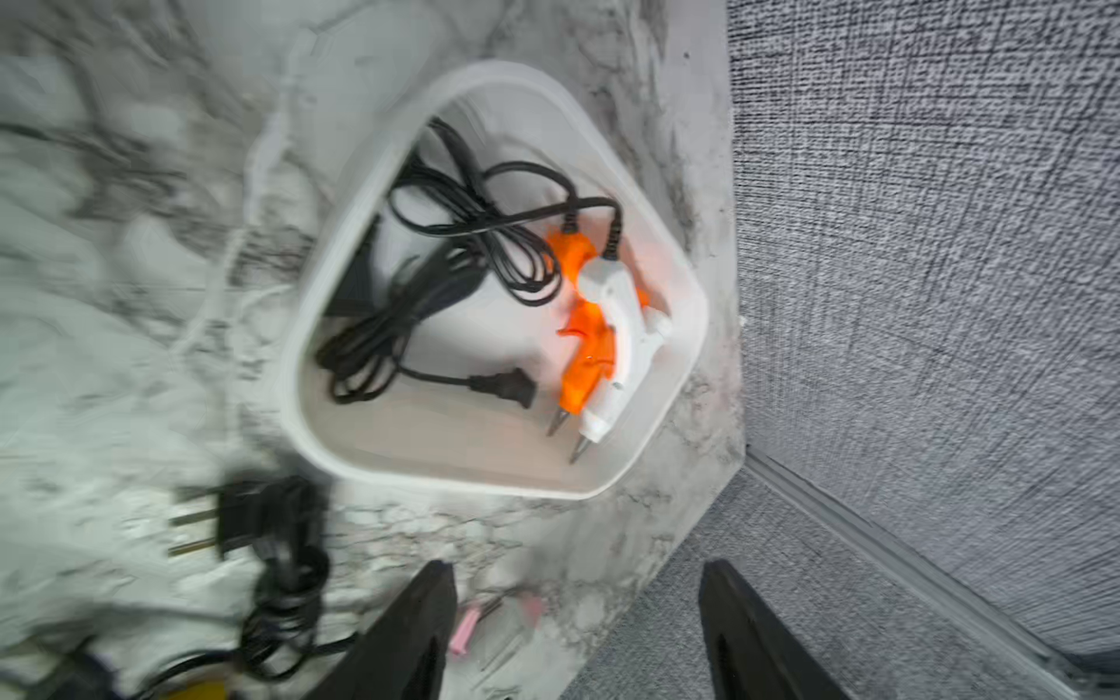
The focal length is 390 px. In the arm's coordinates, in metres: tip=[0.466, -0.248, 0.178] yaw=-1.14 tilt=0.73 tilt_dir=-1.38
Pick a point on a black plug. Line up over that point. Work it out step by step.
Black plug: at (511, 385)
Going straight down, the gripper lands at: (369, 326)
Offset right in the image ≈ 0.069 m
Offset up in the image ≈ -0.067 m
Image right, in the arm's axes = (cos(yaw), sin(yaw)) = (cos(-1.14), sin(-1.14)) = (0.418, -0.909)
Image up, in the arm's axes = (-sin(yaw), cos(yaw)) = (0.909, 0.418)
Move = offset right × image right + offset up × image up = 0.069 × (0.418, -0.909) + (-0.067) × (0.909, 0.418) = (-0.032, -0.091) m
New position = tip + move = (0.466, -0.248) + (-0.032, -0.091) = (0.434, -0.339) m
Length of the move = √((-0.032)² + (-0.091)²) = 0.096 m
Lined up before the move (within 0.02 m)? 0.096 ≥ 0.02, so no
